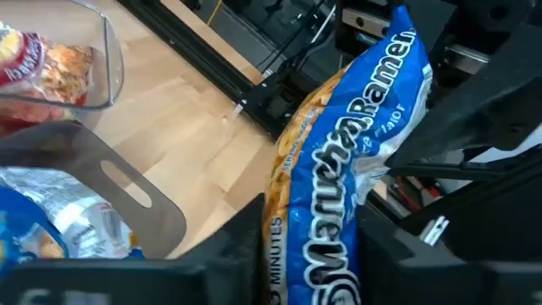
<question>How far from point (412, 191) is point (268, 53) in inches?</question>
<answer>83.5 inches</answer>
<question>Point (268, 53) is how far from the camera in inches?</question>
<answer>118.2 inches</answer>
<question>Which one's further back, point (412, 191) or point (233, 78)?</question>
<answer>Point (412, 191)</answer>
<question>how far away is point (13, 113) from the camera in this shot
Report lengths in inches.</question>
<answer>8.2 inches</answer>
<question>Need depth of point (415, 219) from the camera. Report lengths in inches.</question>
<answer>21.4 inches</answer>
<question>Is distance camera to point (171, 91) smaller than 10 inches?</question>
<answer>No</answer>
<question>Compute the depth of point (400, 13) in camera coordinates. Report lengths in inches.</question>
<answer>4.1 inches</answer>
